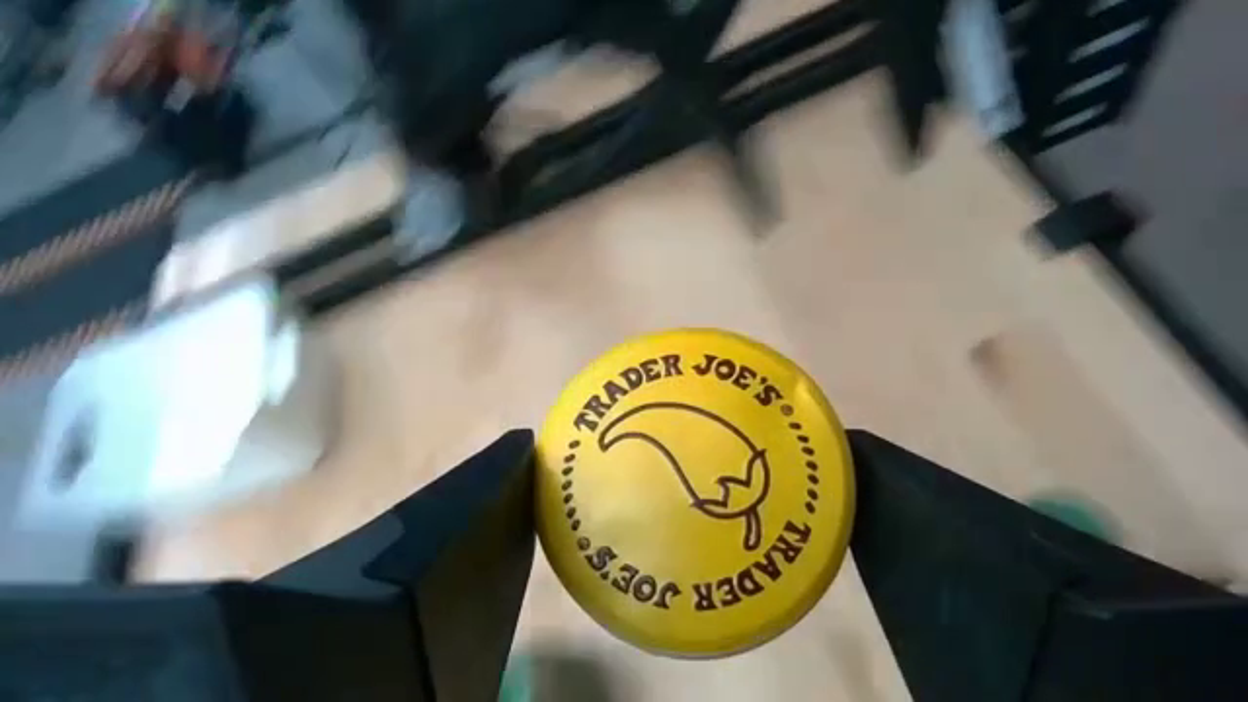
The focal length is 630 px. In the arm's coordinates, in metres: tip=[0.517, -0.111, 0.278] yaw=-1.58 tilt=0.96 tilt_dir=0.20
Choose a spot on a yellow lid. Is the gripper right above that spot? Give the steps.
Yellow lid: at (693, 490)
Where the gripper would land: (687, 468)
Gap right in the image ≈ 0.004 m
Gap up in the image ≈ -0.011 m
Image right, in the arm's axes = (cos(yaw), sin(yaw)) = (cos(-1.58), sin(-1.58)) = (-0.009, -1.000)
Image up, in the arm's axes = (-sin(yaw), cos(yaw)) = (1.000, -0.009)
Move = gap right × image right + gap up × image up = 0.004 × (-0.009, -1.000) + (-0.011) × (1.000, -0.009) = (-0.011, -0.004) m
Target = tip + move = (0.517, -0.111) + (-0.011, -0.004) = (0.506, -0.115) m
Distance to move = √((-0.011)² + (-0.004)²) = 0.012 m
Lined up (within 0.02 m)? 0.012 < 0.02, so yes
